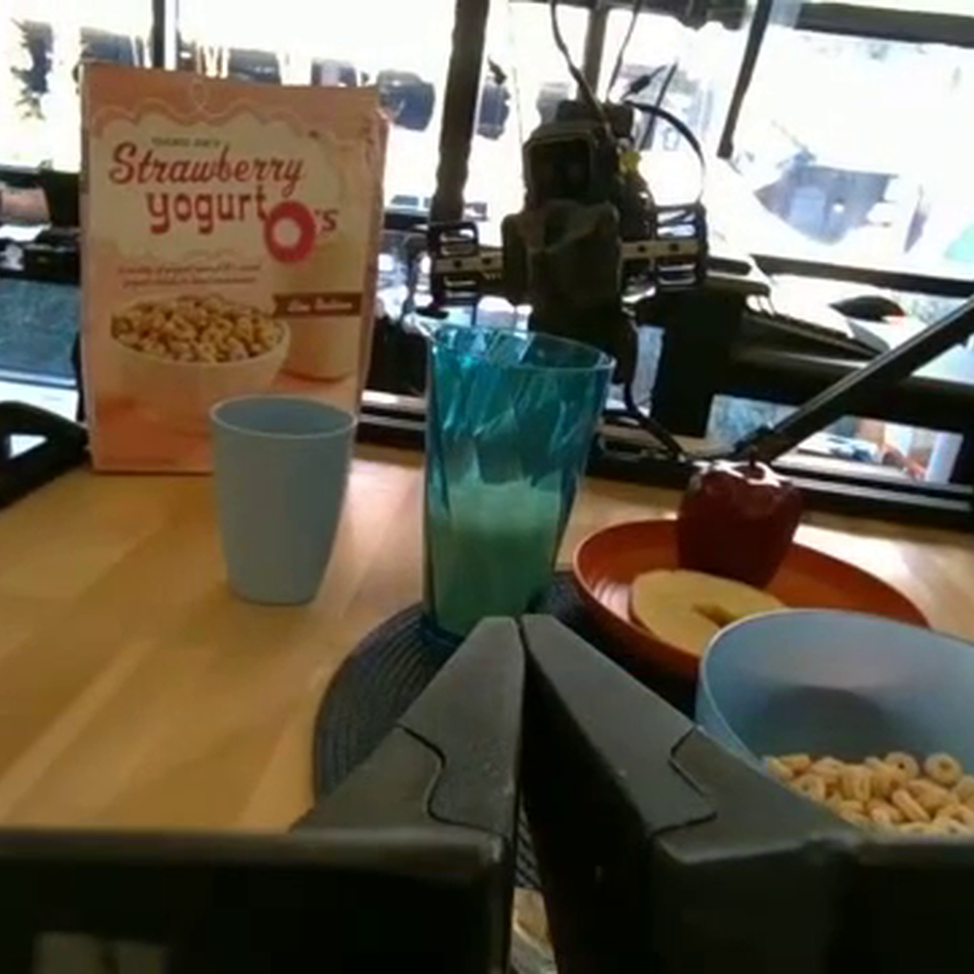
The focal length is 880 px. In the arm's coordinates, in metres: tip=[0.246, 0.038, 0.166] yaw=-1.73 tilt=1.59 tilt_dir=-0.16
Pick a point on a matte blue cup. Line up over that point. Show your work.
Matte blue cup: at (298, 477)
Going straight down, the gripper lands: below the image
Error right in the image ≈ -0.069 m
Error up in the image ≈ 0.343 m
Image right, in the arm's axes = (cos(yaw), sin(yaw)) = (cos(-1.73), sin(-1.73)) = (-0.159, -0.987)
Image up, in the arm's axes = (-sin(yaw), cos(yaw)) = (0.987, -0.159)
Move = error right × image right + error up × image up = -0.069 × (-0.159, -0.987) + 0.343 × (0.987, -0.159) = (0.350, 0.014) m
Goal = tip + move = (0.246, 0.038) + (0.350, 0.014) = (0.596, 0.052) m
Length of the move = √(0.350² + 0.014²) = 0.350 m
Lined up before the move (within 0.02 m)? 0.350 ≥ 0.02, so no
